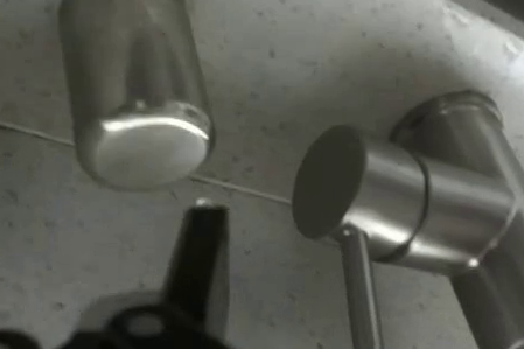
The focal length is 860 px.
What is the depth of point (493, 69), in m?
0.373
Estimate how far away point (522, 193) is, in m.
0.348
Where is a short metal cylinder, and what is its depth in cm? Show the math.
Position in the image: (138, 82)
Endpoints: (67, 82), (199, 64)
Size in pixels = √((199 − 67)² + (82 − 64)²) = 133 px
True size ≈ 4.0 cm
Distance = focal length × true size / size in pixels = 860 × 4.0 / 133 = 25.9 cm
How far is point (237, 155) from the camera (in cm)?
36.9
